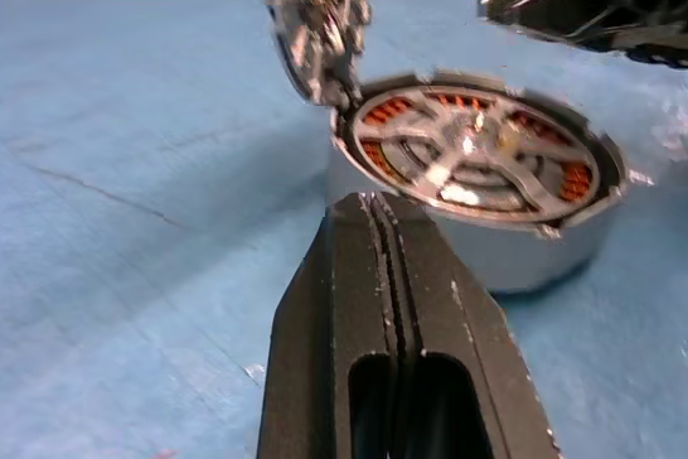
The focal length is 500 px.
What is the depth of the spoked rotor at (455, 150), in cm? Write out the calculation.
Actual size ≈ 7.9 cm
Endpoints: (354, 136), (599, 171)
Size in pixels = √((599 − 354)² + (171 − 136)²) = 247 px
Distance = focal length × actual size / size in pixels = 500 × 7.9 / 247 = 16.0 cm
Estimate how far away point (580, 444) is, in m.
0.11
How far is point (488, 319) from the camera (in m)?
0.07
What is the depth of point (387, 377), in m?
0.06
